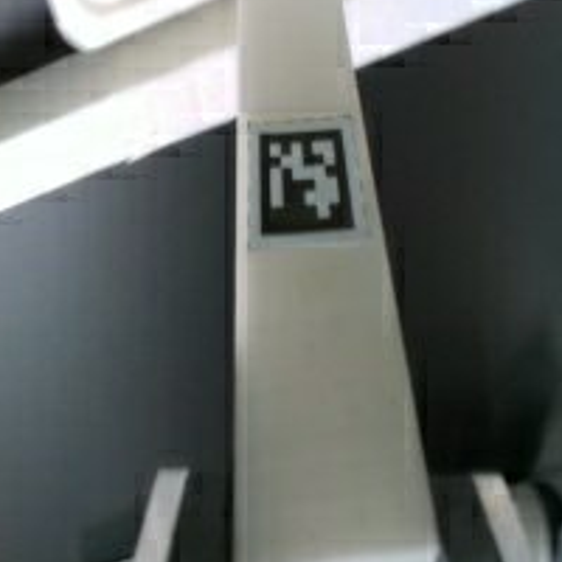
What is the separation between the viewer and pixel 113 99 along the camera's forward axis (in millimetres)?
204

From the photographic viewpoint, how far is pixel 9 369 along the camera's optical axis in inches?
12.52

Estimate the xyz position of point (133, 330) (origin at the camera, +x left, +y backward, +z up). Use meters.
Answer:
(0.102, -0.313, -0.019)

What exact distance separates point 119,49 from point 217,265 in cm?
10.5

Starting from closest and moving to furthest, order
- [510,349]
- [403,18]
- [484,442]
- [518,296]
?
[403,18]
[518,296]
[510,349]
[484,442]

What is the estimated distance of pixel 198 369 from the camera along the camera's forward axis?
1.105 ft

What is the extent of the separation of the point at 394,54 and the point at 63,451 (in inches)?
11.99

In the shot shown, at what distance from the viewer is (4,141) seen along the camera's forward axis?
209 mm

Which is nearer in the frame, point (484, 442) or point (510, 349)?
point (510, 349)

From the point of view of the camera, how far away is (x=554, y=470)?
45.8 cm

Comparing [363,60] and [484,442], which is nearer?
[363,60]

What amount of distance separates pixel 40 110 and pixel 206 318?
0.437 feet

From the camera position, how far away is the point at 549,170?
281 millimetres

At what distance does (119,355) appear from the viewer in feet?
1.06

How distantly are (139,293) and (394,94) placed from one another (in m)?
0.18

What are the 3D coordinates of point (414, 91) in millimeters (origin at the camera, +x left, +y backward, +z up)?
(-76, -248, 61)

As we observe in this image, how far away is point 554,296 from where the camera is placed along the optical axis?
13.19 inches

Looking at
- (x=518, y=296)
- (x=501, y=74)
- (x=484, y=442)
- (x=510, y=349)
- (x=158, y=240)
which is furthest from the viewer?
(x=484, y=442)

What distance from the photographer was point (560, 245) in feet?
1.02

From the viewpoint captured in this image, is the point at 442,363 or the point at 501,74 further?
the point at 442,363

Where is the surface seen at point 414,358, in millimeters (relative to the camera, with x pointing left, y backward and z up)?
(-108, -356, -35)

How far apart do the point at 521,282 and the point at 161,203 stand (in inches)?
10.15

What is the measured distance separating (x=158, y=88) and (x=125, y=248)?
0.10m
